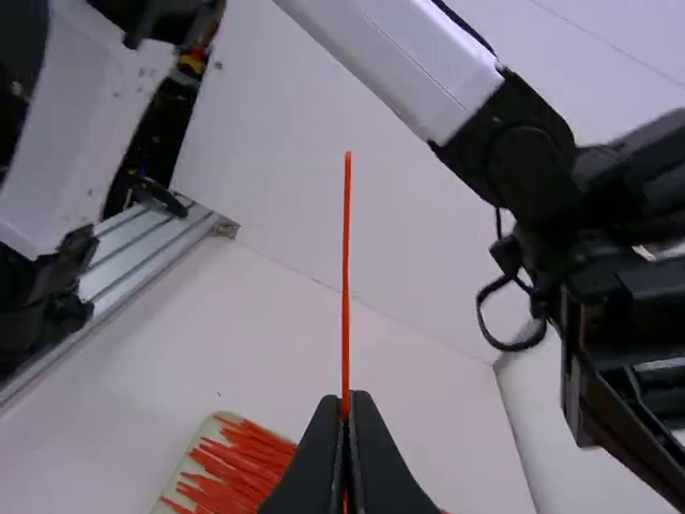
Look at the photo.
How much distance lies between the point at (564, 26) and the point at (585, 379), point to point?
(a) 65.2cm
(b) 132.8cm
(a) 65.2cm
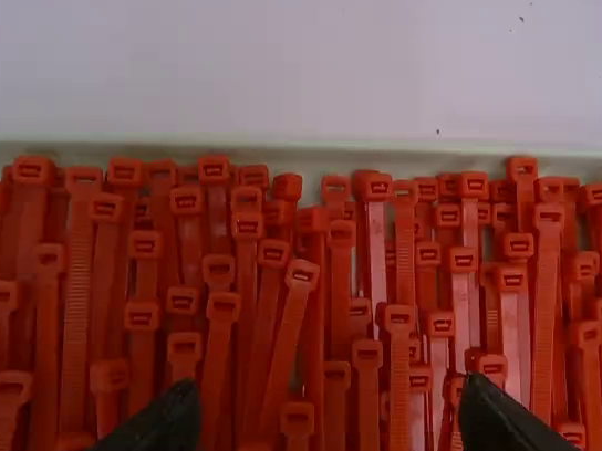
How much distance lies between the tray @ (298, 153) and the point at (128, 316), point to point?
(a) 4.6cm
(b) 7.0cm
(b) 7.0cm
